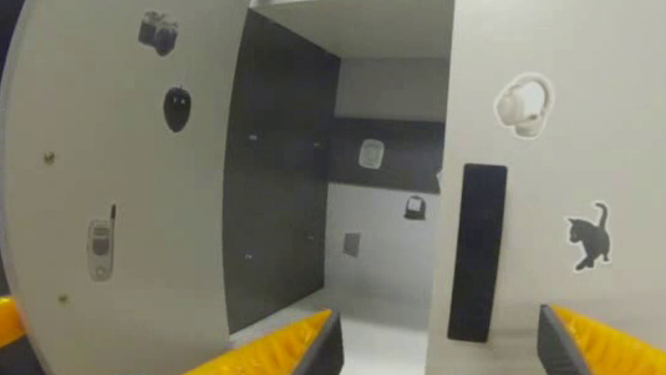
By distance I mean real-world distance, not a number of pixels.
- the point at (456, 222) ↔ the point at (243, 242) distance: 29 cm
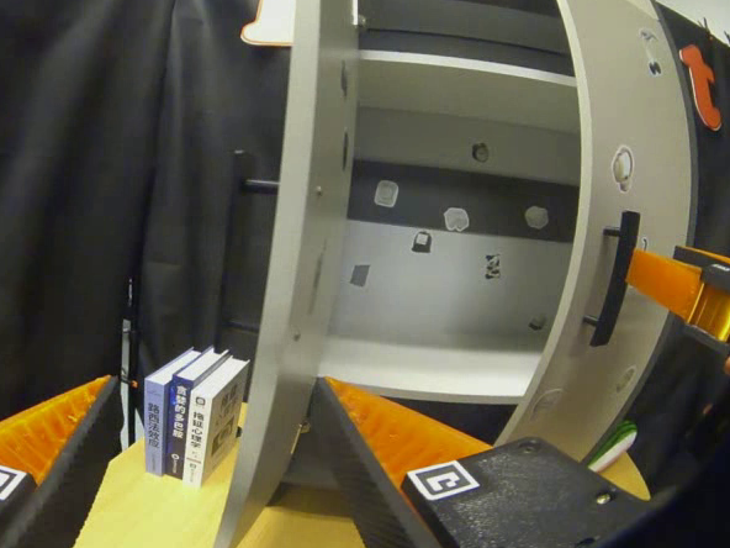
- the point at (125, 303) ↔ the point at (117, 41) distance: 61 cm
